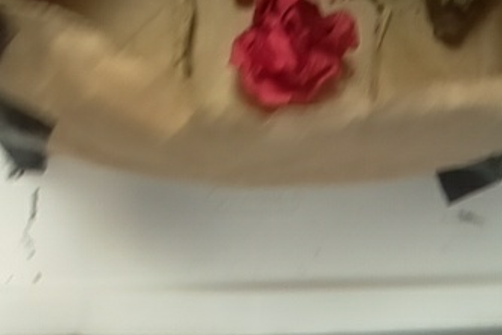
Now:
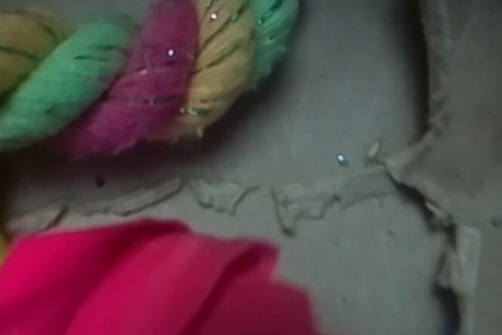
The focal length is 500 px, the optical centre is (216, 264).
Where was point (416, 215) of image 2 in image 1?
[372, 4]
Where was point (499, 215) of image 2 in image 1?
[400, 10]
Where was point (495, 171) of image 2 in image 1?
out of view
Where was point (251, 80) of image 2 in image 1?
out of view
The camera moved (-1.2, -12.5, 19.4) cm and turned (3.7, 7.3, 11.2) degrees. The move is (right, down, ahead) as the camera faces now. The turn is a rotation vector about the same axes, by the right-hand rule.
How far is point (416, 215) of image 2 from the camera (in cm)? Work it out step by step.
Same point in image 1: (372, 4)
Lens distortion: too large to triangulate
Depth by eye ≈ 8.5 cm
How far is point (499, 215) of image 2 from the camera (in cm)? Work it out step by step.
Same point in image 1: (400, 10)
Lens distortion: too large to triangulate
Depth by eye ≈ 8.6 cm
